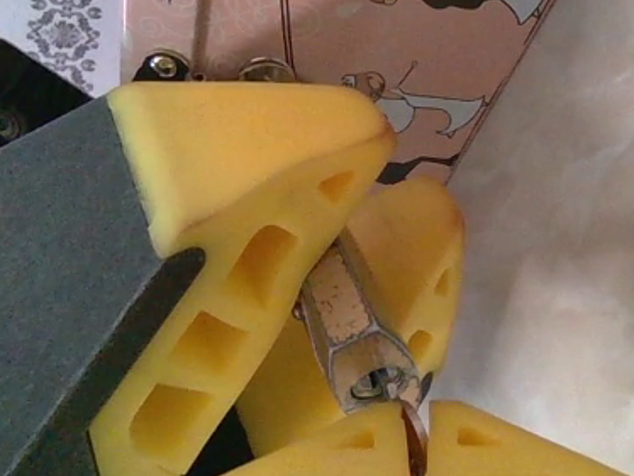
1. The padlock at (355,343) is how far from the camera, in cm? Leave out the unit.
9.9
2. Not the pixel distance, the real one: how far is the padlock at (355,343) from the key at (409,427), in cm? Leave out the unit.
1.9
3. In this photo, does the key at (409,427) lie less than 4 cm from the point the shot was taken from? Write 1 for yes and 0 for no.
0
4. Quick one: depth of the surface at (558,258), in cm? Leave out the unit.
12.5
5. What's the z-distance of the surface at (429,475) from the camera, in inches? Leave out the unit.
2.8
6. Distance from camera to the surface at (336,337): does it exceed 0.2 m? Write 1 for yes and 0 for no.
0
